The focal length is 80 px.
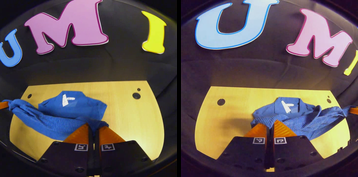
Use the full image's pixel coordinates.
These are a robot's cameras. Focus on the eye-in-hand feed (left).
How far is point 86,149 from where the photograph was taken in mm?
59

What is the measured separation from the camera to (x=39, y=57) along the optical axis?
38.3cm

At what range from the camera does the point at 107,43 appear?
1.030 ft

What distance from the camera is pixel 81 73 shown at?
0.52m

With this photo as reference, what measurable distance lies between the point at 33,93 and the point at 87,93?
0.54 meters

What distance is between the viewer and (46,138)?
0.31 meters

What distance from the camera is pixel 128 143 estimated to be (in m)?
0.06

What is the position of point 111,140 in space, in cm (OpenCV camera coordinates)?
(3.0, 7.6, 7.8)

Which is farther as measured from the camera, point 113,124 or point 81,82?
point 81,82

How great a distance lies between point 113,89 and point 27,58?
24.58 inches

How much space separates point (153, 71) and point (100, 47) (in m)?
0.45

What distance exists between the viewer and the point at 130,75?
49.7 centimetres

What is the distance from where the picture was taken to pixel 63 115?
16.54 inches

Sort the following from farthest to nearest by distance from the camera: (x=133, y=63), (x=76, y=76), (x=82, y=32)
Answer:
(x=76, y=76)
(x=133, y=63)
(x=82, y=32)

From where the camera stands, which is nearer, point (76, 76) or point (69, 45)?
point (69, 45)

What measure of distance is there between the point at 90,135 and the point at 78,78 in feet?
1.64

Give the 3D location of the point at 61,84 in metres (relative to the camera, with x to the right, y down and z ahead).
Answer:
(-0.220, -0.037, 0.630)
